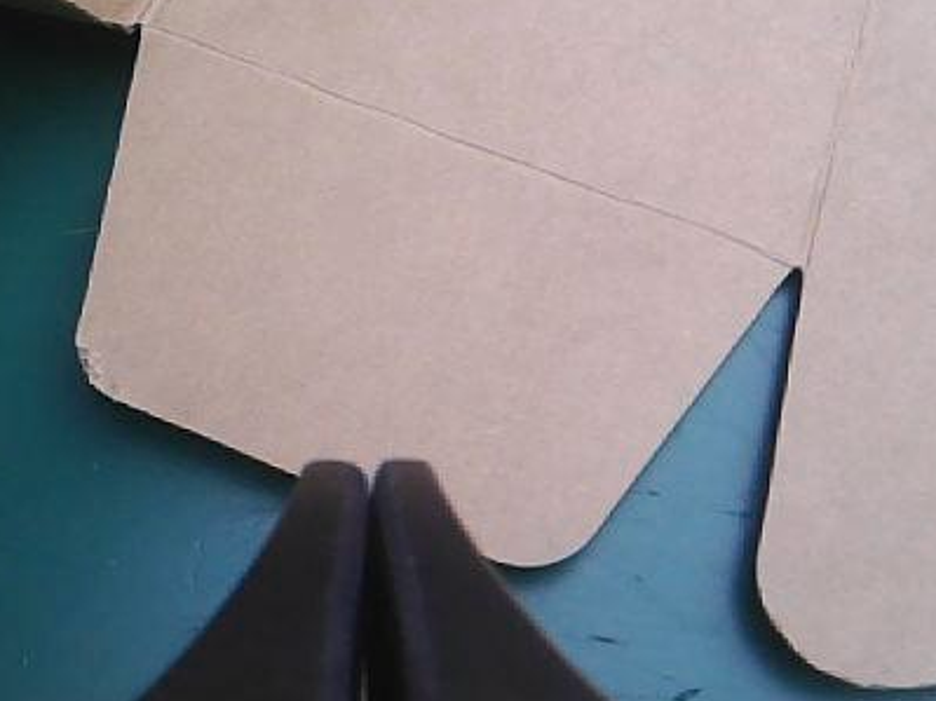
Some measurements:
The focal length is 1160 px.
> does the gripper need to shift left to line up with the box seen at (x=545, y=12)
nope
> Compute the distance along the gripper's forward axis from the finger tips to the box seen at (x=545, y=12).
~22.4 cm
